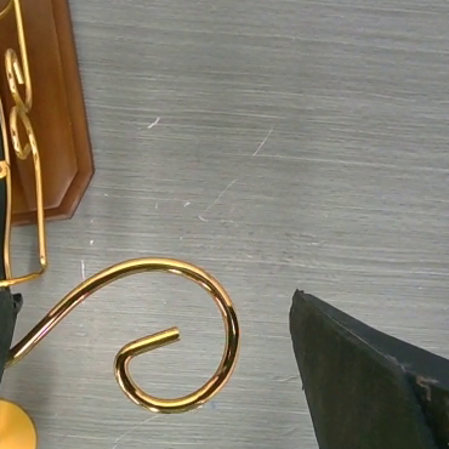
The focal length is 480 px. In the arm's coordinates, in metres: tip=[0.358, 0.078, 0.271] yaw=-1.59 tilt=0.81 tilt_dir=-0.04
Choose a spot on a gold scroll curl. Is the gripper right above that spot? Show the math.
Gold scroll curl: pixel (16, 66)
Spot straight below the gripper: (147, 247)
Gap right in the image ≈ -0.103 m
Gap up in the image ≈ 0.144 m
Image right, in the arm's axes = (cos(yaw), sin(yaw)) = (cos(-1.59), sin(-1.59)) = (-0.019, -1.000)
Image up, in the arm's axes = (-sin(yaw), cos(yaw)) = (1.000, -0.019)
Move = gap right × image right + gap up × image up = -0.103 × (-0.019, -1.000) + 0.144 × (1.000, -0.019) = (0.146, 0.100) m
Goal = tip + move = (0.358, 0.078) + (0.146, 0.100) = (0.504, 0.178) m
Length of the move = √(0.146² + 0.100²) = 0.177 m
Lined up (within 0.02 m)? 0.177 ≥ 0.02, so no
